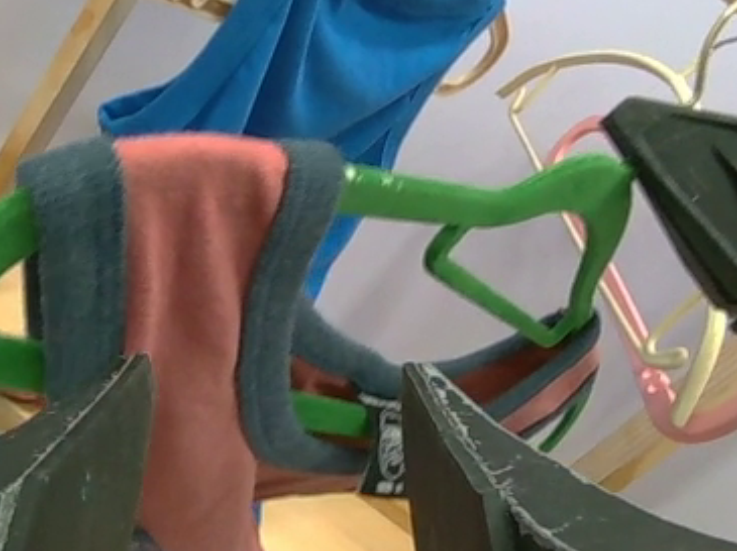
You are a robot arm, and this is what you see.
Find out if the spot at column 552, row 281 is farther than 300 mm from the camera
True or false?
true

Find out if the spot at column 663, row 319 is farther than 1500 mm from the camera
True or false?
false

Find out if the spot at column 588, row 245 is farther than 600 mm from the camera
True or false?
false

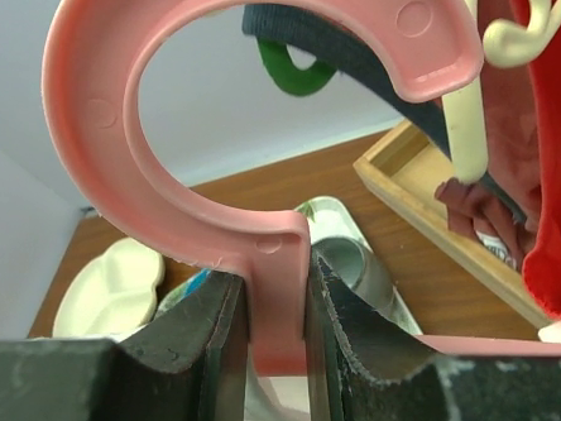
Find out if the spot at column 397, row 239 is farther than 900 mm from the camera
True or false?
false

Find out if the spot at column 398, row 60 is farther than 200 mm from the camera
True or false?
false

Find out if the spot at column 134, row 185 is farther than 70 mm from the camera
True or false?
true

